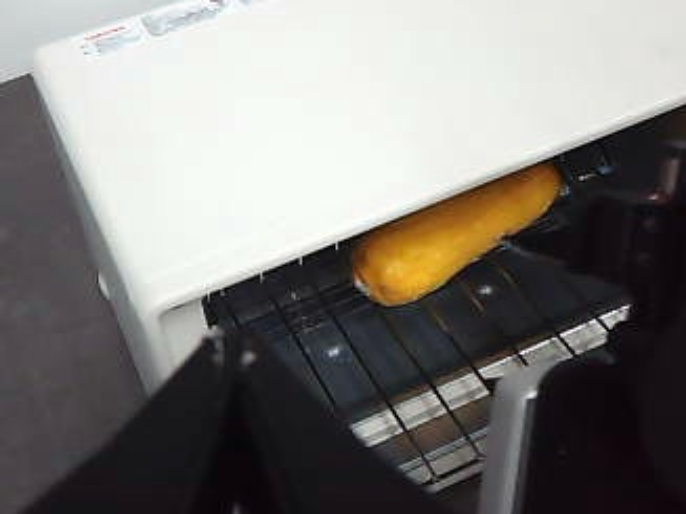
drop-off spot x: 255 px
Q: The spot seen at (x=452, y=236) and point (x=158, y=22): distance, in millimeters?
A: 193
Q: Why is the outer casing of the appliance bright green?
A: It isn't green; it's white.
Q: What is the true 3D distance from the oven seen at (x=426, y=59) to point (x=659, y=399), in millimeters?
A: 229
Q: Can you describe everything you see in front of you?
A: A white toaster oven sits open on a dark grey surface, with a few labels on its top. A long, rounded yellow-orange item lies on the wire rack inside. Dark gripper parts fill the lower and right edges of the view.
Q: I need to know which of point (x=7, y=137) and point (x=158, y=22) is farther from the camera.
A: point (x=7, y=137)
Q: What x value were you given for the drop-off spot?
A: 255 px
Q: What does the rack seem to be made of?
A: Metal wire
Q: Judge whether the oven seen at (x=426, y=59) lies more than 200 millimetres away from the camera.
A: yes
